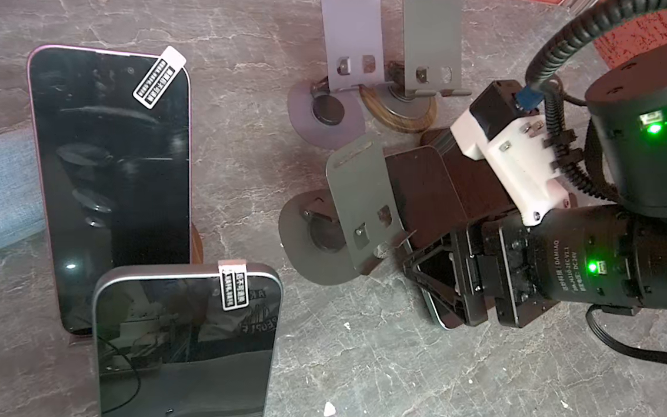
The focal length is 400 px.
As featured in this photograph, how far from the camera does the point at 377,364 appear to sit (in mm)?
307

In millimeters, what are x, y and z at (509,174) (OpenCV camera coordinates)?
(116, -20, 272)

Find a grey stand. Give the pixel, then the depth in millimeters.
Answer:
(364,208), 279 millimeters

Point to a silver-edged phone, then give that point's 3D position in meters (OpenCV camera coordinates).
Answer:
(182, 390), at (-0.065, 0.073, 0.166)

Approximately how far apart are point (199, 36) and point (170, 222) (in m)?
0.245

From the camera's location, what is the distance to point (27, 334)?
0.235 meters

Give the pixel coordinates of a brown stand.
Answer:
(426, 190)

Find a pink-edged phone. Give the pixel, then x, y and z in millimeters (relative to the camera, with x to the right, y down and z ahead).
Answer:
(111,179), at (-115, -14, 201)

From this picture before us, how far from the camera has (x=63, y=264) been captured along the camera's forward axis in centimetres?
20.3

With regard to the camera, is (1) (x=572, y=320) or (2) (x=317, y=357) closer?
(2) (x=317, y=357)

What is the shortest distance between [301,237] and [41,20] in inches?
11.37

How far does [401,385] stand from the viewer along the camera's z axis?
30.6cm

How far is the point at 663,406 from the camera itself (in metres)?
0.390

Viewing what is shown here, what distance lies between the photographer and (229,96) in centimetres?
37.4

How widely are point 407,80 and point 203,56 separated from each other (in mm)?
199

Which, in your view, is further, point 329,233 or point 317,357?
point 329,233

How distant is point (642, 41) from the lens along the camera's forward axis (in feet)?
2.244

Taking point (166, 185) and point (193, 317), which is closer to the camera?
point (193, 317)

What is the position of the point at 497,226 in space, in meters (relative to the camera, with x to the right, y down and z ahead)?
(0.101, 0.011, 0.251)

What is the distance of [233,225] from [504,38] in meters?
0.499

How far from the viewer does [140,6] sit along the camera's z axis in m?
0.387
